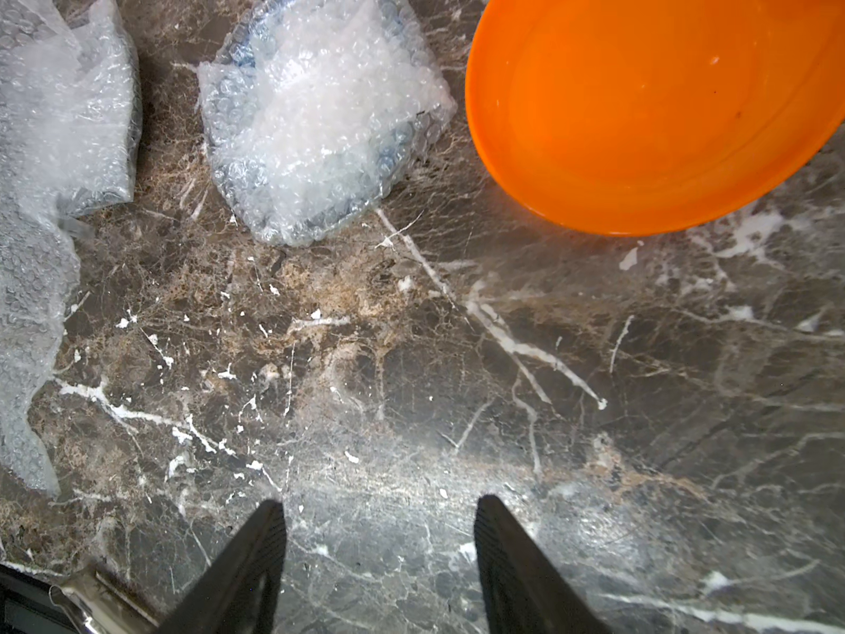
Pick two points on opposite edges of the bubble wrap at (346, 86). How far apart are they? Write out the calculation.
True span ≈ 14.5 cm
Endpoints: (212, 169), (424, 39)
Apparent span = sqrt((424 - 212)^2 + (169 - 39)^2) = 249 px
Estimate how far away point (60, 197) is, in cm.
28.5
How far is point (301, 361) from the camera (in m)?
0.232
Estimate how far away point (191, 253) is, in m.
0.266
